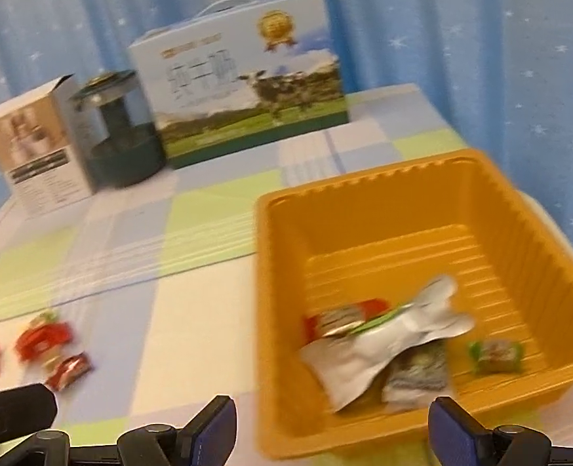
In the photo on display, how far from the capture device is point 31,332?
0.446 meters

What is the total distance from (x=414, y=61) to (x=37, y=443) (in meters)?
0.867

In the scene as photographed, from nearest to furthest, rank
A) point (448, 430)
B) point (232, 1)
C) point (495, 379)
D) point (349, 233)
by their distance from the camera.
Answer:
point (448, 430)
point (495, 379)
point (349, 233)
point (232, 1)

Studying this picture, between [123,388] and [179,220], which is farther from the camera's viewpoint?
[179,220]

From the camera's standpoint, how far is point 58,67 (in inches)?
39.30

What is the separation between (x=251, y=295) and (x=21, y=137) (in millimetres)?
492

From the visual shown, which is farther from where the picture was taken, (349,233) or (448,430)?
(349,233)

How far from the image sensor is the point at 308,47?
0.647 metres

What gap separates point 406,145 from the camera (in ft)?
2.004

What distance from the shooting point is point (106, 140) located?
2.398ft

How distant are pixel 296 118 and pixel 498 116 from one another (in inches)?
16.04

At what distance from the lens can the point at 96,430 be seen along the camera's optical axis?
1.169 feet

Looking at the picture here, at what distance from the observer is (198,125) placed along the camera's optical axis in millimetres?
697

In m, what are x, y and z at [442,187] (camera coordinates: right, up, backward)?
(0.144, 0.044, -0.441)

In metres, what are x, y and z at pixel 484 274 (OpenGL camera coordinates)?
(0.165, -0.033, -0.389)

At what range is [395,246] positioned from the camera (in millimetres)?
448

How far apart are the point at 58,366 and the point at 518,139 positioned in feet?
2.758
